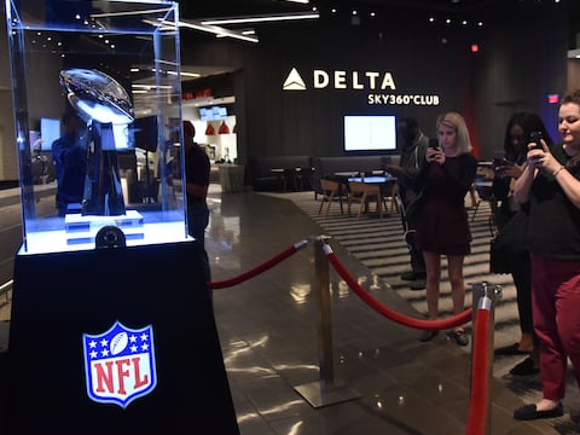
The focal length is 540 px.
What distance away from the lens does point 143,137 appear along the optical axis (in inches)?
82.1

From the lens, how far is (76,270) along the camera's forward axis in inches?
70.4

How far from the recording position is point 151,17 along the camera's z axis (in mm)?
2041

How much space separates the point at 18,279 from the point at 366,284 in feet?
12.8

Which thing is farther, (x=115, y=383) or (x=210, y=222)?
(x=210, y=222)

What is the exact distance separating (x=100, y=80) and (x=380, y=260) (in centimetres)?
486

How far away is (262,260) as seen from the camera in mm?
6426

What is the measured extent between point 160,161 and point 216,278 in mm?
3623

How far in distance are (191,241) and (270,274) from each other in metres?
3.83

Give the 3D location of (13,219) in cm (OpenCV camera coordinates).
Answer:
(-281, 2, 560)

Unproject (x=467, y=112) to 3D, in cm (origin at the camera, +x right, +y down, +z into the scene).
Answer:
(591, -349, 1790)

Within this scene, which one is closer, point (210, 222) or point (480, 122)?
point (210, 222)

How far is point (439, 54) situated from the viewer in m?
17.5

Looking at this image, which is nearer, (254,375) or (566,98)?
(566,98)

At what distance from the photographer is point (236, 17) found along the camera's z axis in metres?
12.2

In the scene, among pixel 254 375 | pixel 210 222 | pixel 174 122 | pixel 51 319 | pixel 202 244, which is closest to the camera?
pixel 51 319

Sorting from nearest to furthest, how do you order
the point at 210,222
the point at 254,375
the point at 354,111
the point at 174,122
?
the point at 174,122 → the point at 254,375 → the point at 210,222 → the point at 354,111

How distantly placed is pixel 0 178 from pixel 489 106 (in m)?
13.9

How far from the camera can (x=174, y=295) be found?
1.90 metres

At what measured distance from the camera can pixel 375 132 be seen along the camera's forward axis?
55.1ft

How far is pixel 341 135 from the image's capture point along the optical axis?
16.6 meters

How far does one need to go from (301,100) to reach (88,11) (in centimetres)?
1460

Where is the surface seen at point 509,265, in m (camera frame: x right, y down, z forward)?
(1.28, 0.28, 3.13)
